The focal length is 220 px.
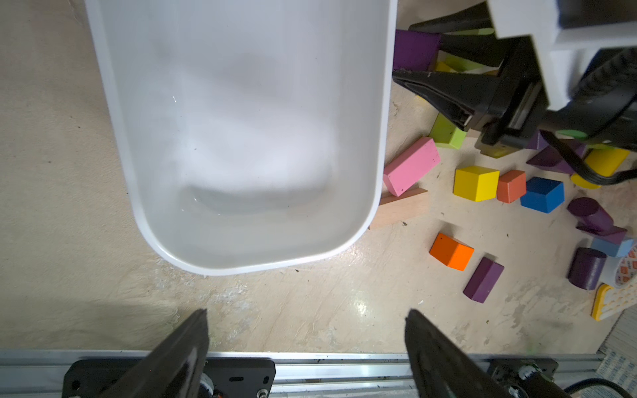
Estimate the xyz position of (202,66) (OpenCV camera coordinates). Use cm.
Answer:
(-8.0, -9.0, 16.9)

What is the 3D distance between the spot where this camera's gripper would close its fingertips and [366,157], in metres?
0.12

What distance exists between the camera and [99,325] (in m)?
0.20

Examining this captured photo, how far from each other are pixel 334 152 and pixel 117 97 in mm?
160

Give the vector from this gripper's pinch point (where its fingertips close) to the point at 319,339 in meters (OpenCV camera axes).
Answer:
(0.014, 0.120, 0.181)

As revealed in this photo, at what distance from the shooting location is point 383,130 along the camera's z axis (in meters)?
0.16

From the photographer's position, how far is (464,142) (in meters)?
0.26

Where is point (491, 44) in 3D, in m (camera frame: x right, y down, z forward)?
(0.148, -0.111, 0.178)

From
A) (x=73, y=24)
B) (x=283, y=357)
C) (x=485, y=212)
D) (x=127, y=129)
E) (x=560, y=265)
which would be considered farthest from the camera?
(x=560, y=265)

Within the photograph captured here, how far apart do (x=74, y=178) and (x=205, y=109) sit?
0.361 ft

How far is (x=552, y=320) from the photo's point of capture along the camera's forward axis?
41.2 centimetres

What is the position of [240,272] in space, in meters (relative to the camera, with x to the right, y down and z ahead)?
(-0.047, 0.051, 0.155)

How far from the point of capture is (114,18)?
112 mm

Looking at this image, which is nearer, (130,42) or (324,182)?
(130,42)

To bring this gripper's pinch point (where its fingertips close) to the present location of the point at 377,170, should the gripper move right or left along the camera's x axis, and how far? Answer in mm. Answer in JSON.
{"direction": "right", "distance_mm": 51}

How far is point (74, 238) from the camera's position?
0.593 feet

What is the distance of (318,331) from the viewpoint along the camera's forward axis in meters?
0.27

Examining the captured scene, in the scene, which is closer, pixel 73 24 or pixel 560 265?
pixel 73 24

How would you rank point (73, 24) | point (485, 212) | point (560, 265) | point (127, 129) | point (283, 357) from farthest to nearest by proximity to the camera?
point (560, 265) → point (485, 212) → point (283, 357) → point (73, 24) → point (127, 129)

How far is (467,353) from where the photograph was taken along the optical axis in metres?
0.37

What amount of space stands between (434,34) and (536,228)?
1.078 ft

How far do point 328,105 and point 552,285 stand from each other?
1.617 ft

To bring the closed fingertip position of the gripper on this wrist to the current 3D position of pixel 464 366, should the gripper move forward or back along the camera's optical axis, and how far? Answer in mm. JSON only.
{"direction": "back", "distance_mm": 32}

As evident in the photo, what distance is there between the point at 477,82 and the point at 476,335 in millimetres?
389

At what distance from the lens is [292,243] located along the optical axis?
0.18 meters

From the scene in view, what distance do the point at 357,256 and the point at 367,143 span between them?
0.14 meters

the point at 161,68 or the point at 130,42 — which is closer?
the point at 130,42
